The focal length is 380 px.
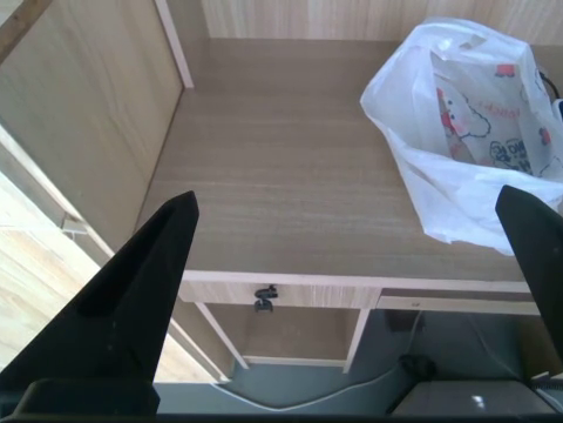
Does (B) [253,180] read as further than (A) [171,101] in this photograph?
No

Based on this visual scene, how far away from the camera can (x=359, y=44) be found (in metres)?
0.690

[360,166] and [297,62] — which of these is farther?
[297,62]

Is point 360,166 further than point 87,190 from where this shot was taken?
Yes

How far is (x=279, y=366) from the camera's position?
41.11 inches

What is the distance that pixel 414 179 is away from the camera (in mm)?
451

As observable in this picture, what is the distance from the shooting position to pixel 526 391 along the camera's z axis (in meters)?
0.966

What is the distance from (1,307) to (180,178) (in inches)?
11.67

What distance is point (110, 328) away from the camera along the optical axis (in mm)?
80

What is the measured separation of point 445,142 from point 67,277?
19.73 inches

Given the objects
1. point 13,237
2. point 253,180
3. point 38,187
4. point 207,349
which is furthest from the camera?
point 207,349

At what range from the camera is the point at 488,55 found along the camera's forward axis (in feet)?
1.746

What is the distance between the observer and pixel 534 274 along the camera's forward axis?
10.0 centimetres

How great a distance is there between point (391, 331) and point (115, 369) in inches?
42.90

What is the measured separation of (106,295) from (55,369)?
0.71 inches

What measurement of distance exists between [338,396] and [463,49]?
0.844 meters

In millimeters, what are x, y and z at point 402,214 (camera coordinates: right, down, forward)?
(150, 4, 483)

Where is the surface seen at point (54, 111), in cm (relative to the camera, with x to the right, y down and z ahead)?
(-19.0, -8.4, 34.2)

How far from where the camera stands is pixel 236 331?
878 mm

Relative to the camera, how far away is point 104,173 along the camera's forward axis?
0.421 meters

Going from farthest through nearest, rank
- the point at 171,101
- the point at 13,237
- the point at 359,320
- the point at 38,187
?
1. the point at 359,320
2. the point at 171,101
3. the point at 13,237
4. the point at 38,187

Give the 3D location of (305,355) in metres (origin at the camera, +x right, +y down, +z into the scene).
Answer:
(0.056, 0.353, 0.956)

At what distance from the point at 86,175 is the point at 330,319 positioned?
0.754m
